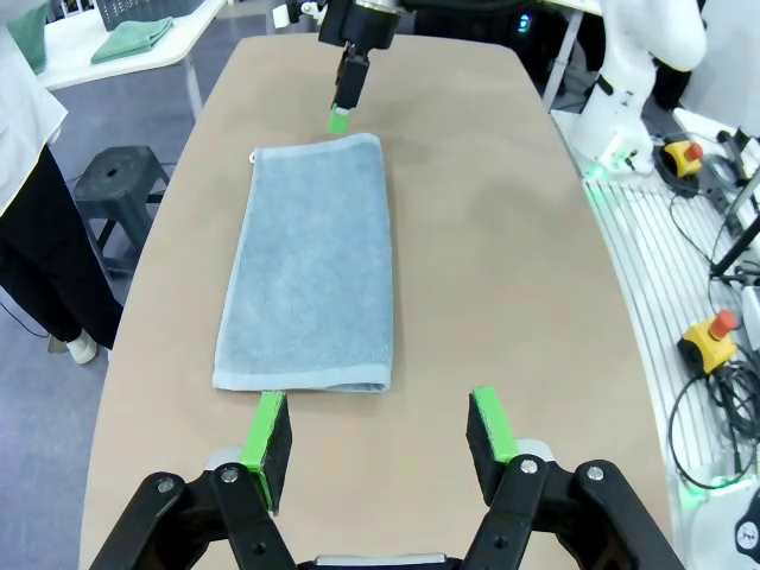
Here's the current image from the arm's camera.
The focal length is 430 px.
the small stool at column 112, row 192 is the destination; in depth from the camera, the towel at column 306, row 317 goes farther
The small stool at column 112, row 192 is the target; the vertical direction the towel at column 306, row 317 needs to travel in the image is up.
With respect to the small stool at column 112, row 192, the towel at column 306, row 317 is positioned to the right in the frame.
